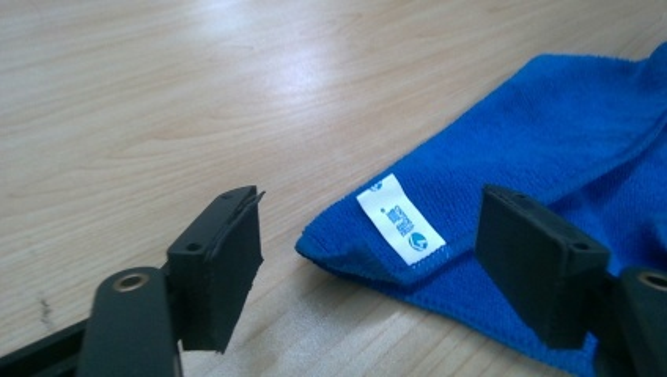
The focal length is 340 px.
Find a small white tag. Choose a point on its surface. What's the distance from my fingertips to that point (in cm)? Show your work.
Where the fingertips would meet: at (363, 211), depth ≈ 11.4 cm
Small white tag: at (401, 223), depth ≈ 13.7 cm
Ahead = object depth - fingertip depth = 13.7 - 11.4 = 2.3 cm
Right of the fingertips ≈ 1.8 cm
Down from the fingertips ≈ 0.7 cm
Straight-line distance = √(ahead² + right² + down²) = √(2.3² + 1.8² + 0.7²) = 3.0 cm
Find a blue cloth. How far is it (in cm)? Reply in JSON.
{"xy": [562, 139], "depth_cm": 17.5}
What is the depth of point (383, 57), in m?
0.24
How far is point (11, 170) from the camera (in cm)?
15.5
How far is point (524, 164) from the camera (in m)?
0.16
